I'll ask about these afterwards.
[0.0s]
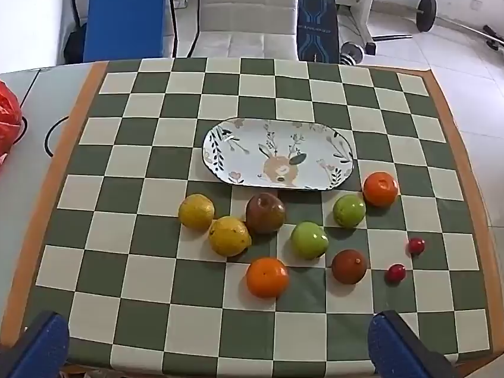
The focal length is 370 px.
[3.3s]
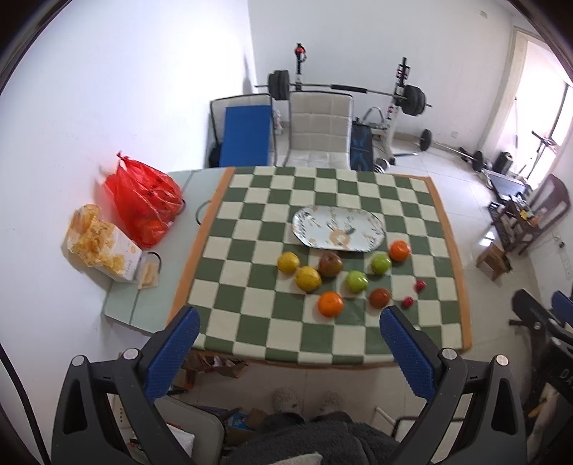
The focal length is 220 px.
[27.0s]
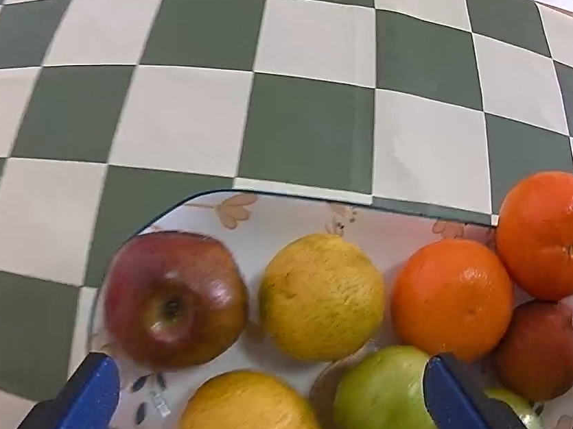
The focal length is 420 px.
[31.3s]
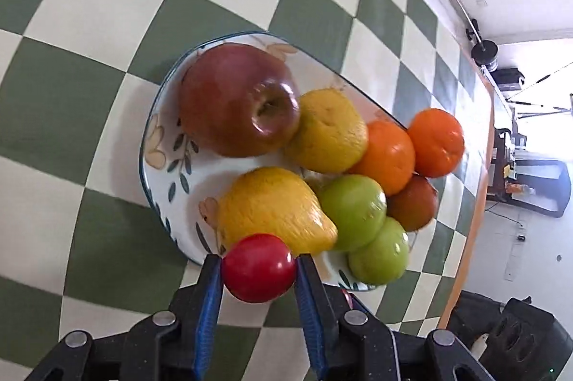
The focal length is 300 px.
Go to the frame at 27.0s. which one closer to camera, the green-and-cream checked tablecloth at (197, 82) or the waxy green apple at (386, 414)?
The waxy green apple is nearer.
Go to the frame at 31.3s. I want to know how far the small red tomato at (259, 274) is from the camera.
Maybe 11.1 cm.
